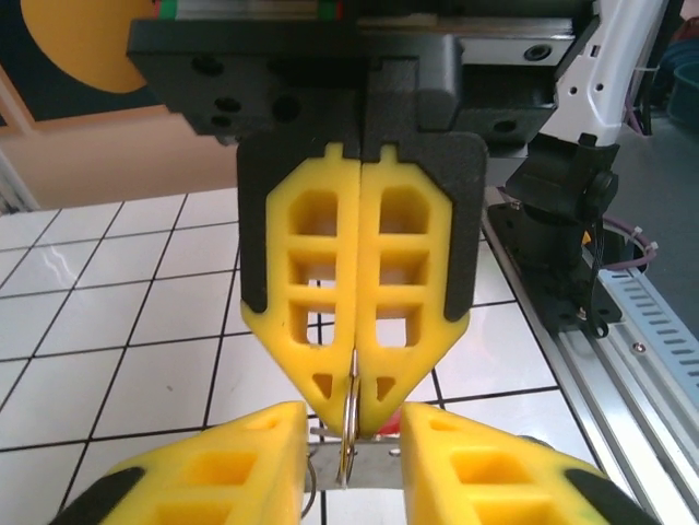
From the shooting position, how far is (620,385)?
35.3cm

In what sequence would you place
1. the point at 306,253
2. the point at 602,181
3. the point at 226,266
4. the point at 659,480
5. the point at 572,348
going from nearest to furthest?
the point at 306,253 < the point at 659,480 < the point at 602,181 < the point at 572,348 < the point at 226,266

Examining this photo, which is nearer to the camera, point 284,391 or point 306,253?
point 306,253

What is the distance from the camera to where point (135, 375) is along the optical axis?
16.19 inches

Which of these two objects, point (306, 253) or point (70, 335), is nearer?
point (306, 253)

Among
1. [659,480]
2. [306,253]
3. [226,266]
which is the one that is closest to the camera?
[306,253]

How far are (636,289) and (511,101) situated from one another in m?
0.40

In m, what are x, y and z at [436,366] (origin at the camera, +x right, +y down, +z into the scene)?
(0.079, 0.091, 0.385)

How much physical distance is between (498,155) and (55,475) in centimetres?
40.7

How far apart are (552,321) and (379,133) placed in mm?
367

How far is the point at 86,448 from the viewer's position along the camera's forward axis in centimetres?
35.9

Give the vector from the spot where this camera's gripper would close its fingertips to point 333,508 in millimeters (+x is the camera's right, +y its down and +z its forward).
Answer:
(-11, 139, 212)

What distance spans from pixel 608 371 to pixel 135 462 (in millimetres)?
396

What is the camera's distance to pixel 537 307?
0.42 metres

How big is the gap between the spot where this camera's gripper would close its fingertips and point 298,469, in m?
0.01

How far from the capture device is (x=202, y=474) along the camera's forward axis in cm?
7.2

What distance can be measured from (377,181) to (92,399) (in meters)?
0.41

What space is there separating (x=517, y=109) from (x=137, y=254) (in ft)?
1.79

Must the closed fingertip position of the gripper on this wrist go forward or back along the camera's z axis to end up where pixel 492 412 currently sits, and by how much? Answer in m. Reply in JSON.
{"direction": "forward", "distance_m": 0.252}

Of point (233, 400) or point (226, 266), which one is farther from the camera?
point (226, 266)

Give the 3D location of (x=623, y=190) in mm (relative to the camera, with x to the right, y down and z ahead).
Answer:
(357, -96, 554)

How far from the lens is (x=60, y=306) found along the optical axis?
49.5 cm

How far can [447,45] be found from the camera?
89mm

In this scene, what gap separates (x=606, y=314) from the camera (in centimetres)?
39.8

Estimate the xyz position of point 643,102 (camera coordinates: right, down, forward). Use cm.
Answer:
(44.9, -24.6, 64.7)

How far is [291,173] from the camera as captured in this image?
92 millimetres

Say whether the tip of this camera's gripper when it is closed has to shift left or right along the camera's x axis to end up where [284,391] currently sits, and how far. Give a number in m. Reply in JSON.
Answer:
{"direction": "left", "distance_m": 0.057}
